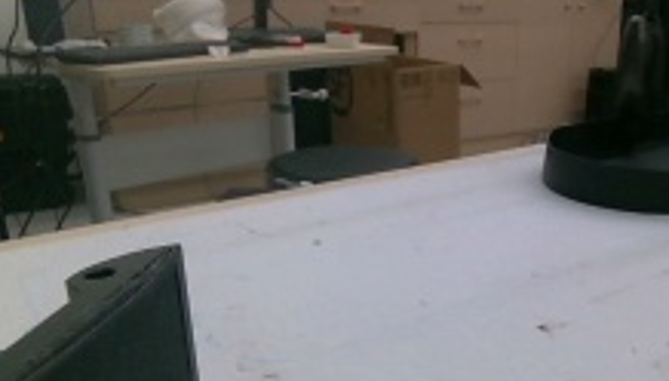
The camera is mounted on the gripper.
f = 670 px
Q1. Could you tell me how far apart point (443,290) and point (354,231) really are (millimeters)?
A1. The estimated distance from point (354,231) to point (443,290) is 101 millimeters.

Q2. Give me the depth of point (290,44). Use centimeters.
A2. Seen from the camera, point (290,44) lies at a depth of 185.3 centimeters.

